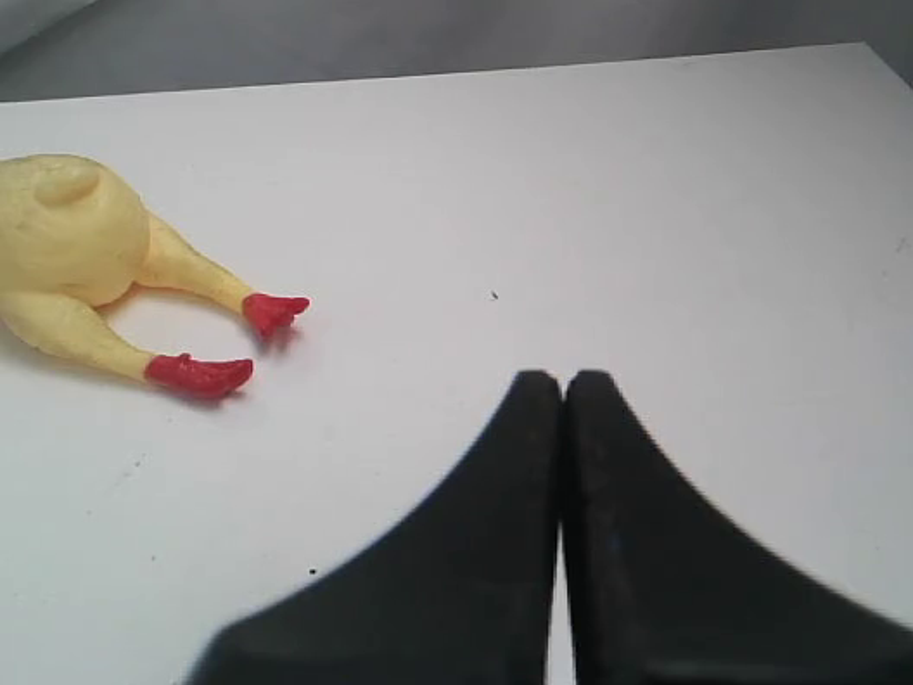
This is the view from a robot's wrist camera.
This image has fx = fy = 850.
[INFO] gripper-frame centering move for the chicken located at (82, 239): left: 8.6in / down: 2.7in
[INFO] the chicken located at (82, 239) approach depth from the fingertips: 11.0in
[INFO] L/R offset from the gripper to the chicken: left: 8.6in
